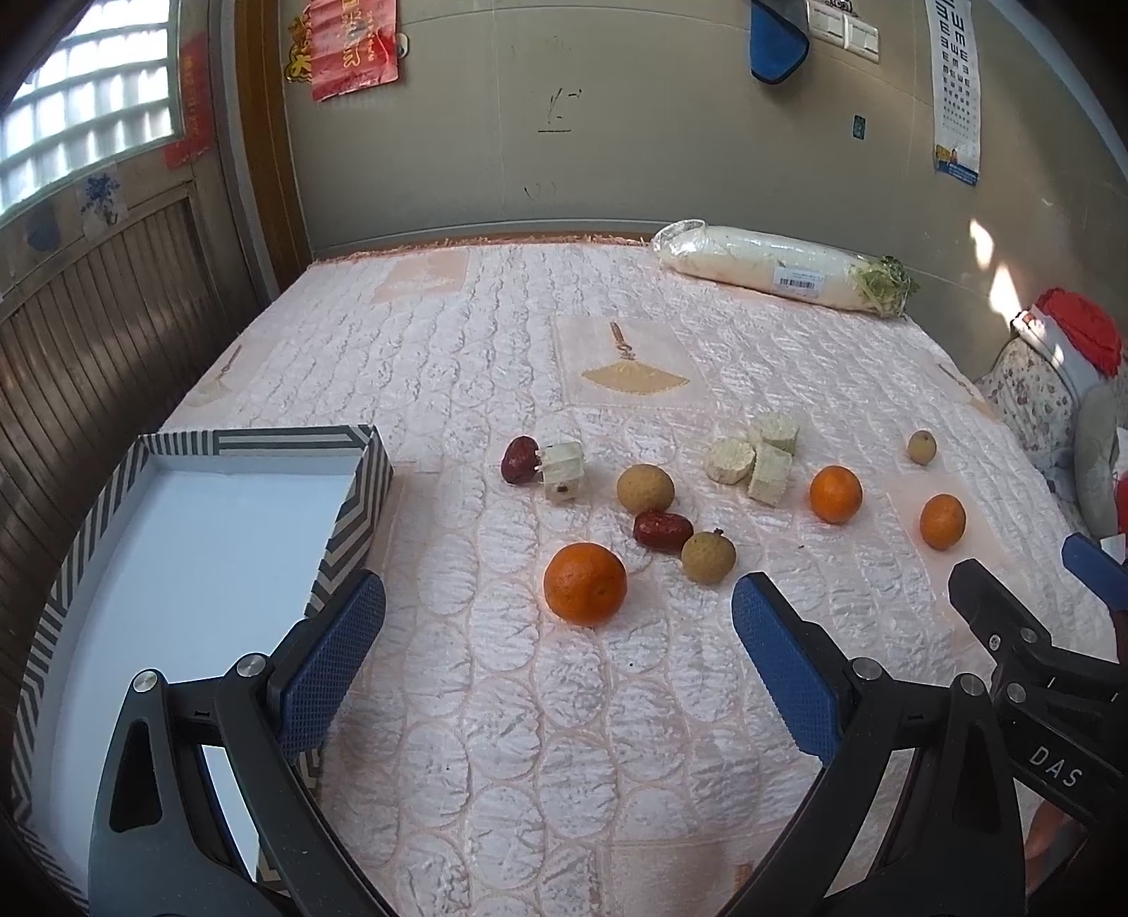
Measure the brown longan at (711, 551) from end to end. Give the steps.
Real size ~ 2.4 cm
Opposite edges: (690, 579), (724, 536)
Size in pixels = sqrt((724 - 690)**2 + (579 - 536)**2) = 55 px
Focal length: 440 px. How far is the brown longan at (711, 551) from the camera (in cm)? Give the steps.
Depth = focal length * real size / size in pixels = 440 * 2.4 / 55 = 19.2 cm
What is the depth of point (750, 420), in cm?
27.0
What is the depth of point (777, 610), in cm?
8.6
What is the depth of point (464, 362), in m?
0.317
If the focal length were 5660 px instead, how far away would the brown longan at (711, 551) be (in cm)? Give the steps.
Depth = focal length * real size / size in pixels = 5660 * 2.4 / 55 = 247.0 cm
